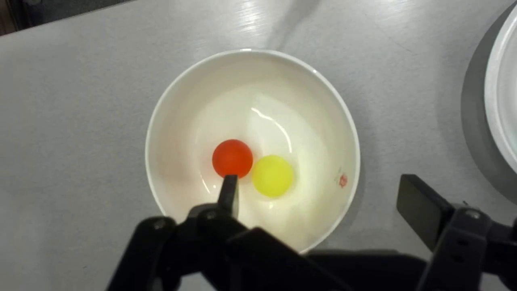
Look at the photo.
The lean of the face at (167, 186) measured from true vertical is 21 deg.
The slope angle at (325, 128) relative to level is 63 deg.
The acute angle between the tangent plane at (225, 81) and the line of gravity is 22 deg.
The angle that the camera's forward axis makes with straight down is 11 deg.
